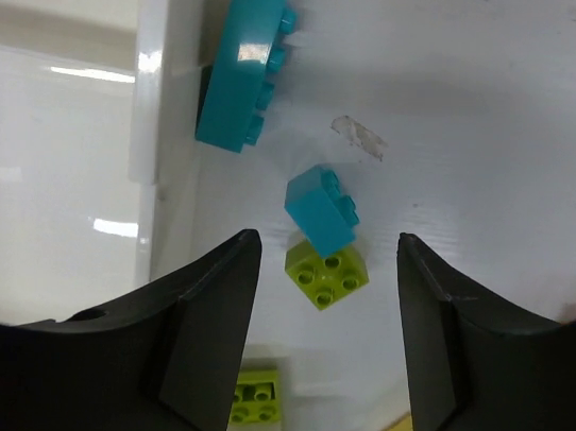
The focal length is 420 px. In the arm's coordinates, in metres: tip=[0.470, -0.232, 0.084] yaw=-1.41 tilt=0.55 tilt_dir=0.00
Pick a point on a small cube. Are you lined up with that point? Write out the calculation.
Small cube: pixel (326, 280)
Going straight down, the gripper lands at: (318, 204)
Gap right in the image ≈ 0.004 m
Gap up in the image ≈ -0.046 m
Image right, in the arm's axes = (cos(yaw), sin(yaw)) = (cos(-1.41), sin(-1.41)) = (0.160, -0.987)
Image up, in the arm's axes = (-sin(yaw), cos(yaw)) = (0.987, 0.160)
Move = gap right × image right + gap up × image up = 0.004 × (0.160, -0.987) + (-0.046) × (0.987, 0.160) = (-0.045, -0.011) m
New position = tip + move = (0.470, -0.232) + (-0.045, -0.011) = (0.425, -0.243) m
Distance to move = √((-0.045)² + (-0.011)²) = 0.046 m
Lined up (within 0.02 m)? 0.046 ≥ 0.02, so no
